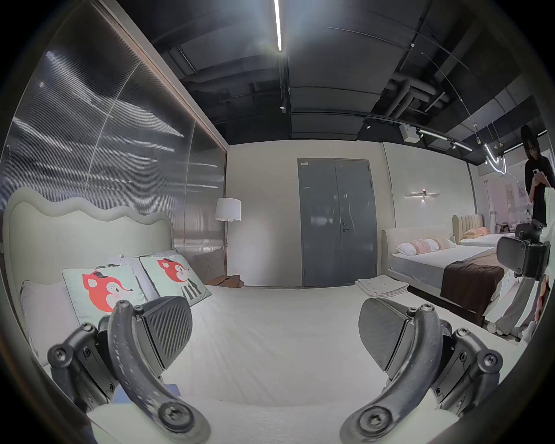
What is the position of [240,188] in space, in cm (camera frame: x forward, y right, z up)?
(296.9, -70.0, 61.5)

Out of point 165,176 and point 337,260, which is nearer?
point 165,176

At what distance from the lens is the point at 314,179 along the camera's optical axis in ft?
9.448

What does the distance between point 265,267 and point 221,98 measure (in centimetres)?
350.9

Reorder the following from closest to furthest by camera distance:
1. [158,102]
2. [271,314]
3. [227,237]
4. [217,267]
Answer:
[271,314] < [158,102] < [217,267] < [227,237]

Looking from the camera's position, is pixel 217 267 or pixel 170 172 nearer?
pixel 170 172

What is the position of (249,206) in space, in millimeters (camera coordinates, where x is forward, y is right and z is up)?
(2926, -512, 267)

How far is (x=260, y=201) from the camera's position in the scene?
2920 millimetres

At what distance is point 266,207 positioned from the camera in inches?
114.31

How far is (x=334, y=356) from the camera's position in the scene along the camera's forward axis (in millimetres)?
437

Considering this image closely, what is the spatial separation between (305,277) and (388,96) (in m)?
4.047

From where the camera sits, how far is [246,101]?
2.875m

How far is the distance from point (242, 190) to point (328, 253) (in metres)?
1.922

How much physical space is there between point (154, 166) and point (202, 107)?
2650 mm

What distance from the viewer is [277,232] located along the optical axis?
9.370ft

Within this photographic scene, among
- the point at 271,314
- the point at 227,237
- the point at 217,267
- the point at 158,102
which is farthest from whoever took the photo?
the point at 227,237

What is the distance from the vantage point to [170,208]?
57.95 inches

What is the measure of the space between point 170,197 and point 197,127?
118.5 cm

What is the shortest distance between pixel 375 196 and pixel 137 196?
349.5 centimetres

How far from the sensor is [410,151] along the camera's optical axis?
270.6 cm

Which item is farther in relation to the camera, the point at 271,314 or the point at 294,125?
the point at 294,125

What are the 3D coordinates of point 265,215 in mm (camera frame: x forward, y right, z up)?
(2892, -215, 108)

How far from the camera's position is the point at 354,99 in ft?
5.764
